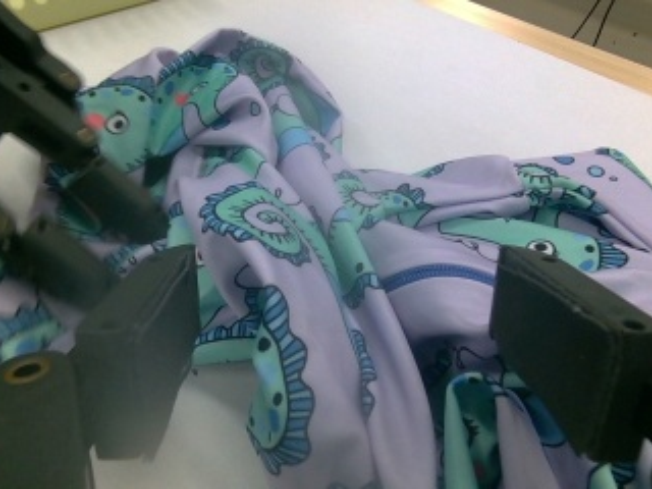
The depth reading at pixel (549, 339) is 79 mm.
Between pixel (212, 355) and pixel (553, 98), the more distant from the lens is pixel (553, 98).
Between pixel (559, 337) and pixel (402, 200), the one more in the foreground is pixel (559, 337).
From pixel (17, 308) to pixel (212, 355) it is 68 mm.
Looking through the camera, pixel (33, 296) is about 146 mm away.
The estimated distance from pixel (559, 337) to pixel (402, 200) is 113 mm.
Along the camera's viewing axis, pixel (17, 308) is 143 mm out.
